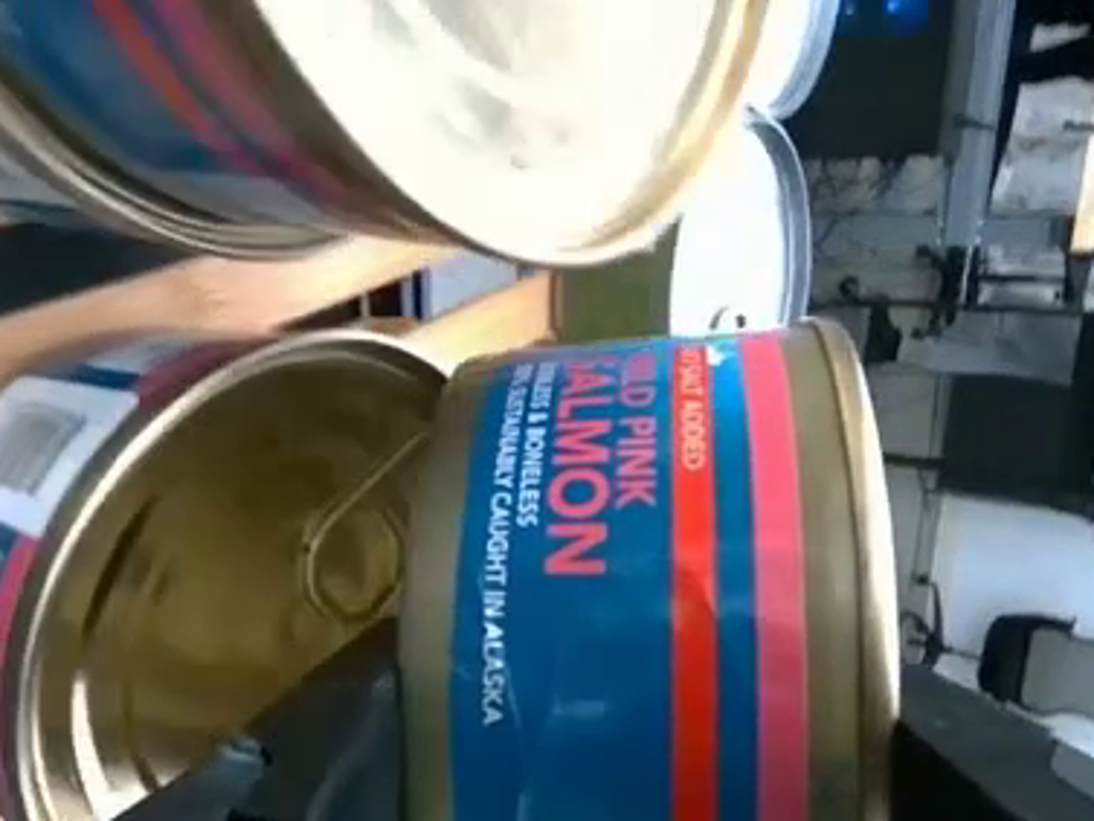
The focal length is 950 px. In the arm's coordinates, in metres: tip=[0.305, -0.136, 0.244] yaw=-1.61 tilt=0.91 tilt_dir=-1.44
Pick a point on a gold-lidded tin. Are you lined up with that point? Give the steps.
Gold-lidded tin: pixel (210, 572)
Going straight down, the gripper lands at: (169, 551)
Gap right in the image ≈ -0.022 m (as if seen from straight overhead; perspective puts the point's pixel right of the landing spot)
Gap up in the image ≈ 0.009 m (as if seen from straight overhead; perspective puts the point's pixel below the landing spot)
Image right, in the arm's axes = (cos(yaw), sin(yaw)) = (cos(-1.61), sin(-1.61)) = (-0.039, -0.999)
Image up, in the arm's axes = (-sin(yaw), cos(yaw)) = (0.999, -0.039)
Move = gap right × image right + gap up × image up = -0.022 × (-0.039, -0.999) + 0.009 × (0.999, -0.039) = (0.010, 0.022) m
Goal = tip + move = (0.305, -0.136) + (0.010, 0.022) = (0.315, -0.114) m
Length of the move = √(0.010² + 0.022²) = 0.024 m
Lined up (within 0.02 m)? 0.024 ≥ 0.02, so no
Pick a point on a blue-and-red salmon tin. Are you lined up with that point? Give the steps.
Blue-and-red salmon tin: pixel (657, 572)
Going straight down, the gripper lands at: (169, 551)
Gap right in the image ≈ -0.015 m (as if seen from straight overhead; perspective puts the point's pixel right of the landing spot)
Gap up in the image ≈ 0.018 m (as if seen from straight overhead; perspective puts the point's pixel below the landing spot)
Image right, in the arm's axes = (cos(yaw), sin(yaw)) = (cos(-1.61), sin(-1.61)) = (-0.039, -0.999)
Image up, in the arm's axes = (-sin(yaw), cos(yaw)) = (0.999, -0.039)
Move = gap right × image right + gap up × image up = -0.015 × (-0.039, -0.999) + 0.018 × (0.999, -0.039) = (0.019, 0.014) m
Goal = tip + move = (0.305, -0.136) + (0.019, 0.014) = (0.324, -0.122) m
Length of the move = √(0.019² + 0.014²) = 0.024 m
Lined up (within 0.02 m)? 0.024 ≥ 0.02, so no
